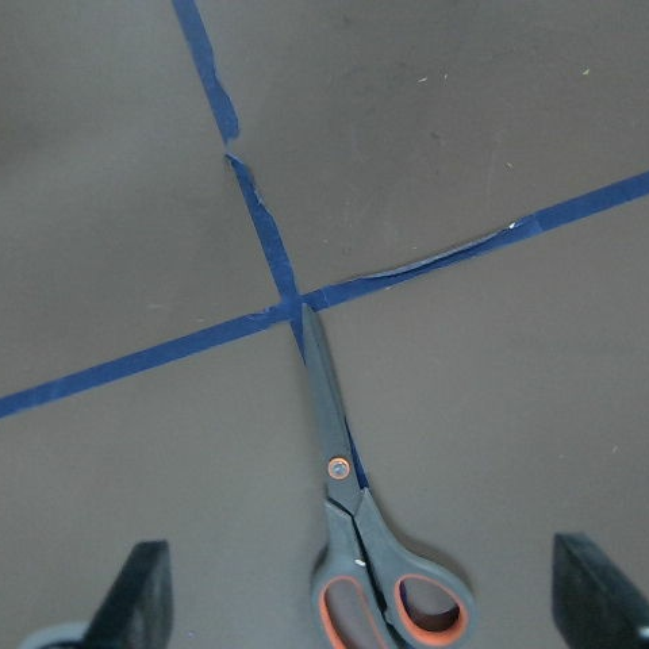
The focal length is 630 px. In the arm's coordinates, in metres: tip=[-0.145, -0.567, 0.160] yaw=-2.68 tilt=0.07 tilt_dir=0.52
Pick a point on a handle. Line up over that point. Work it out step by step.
Handle: pixel (403, 573)
Where the gripper would land: (357, 412)
Error right in the picture ~ 0.022 m
Error up in the picture ~ -0.080 m
Picture right, in the arm's axes = (cos(yaw), sin(yaw)) = (cos(-2.68), sin(-2.68)) = (-0.895, -0.445)
Picture up, in the arm's axes = (-sin(yaw), cos(yaw)) = (0.445, -0.895)
Move = error right * picture right + error up * picture up = 0.022 * (-0.895, -0.445) + (-0.080) * (0.445, -0.895) = (-0.055, 0.062) m
Goal = tip + move = (-0.145, -0.567) + (-0.055, 0.062) = (-0.200, -0.505) m
Distance to move = sqrt((-0.055)**2 + 0.062**2) = 0.083 m
Already lined up (within 0.02 m)? 0.083 >= 0.02, so no
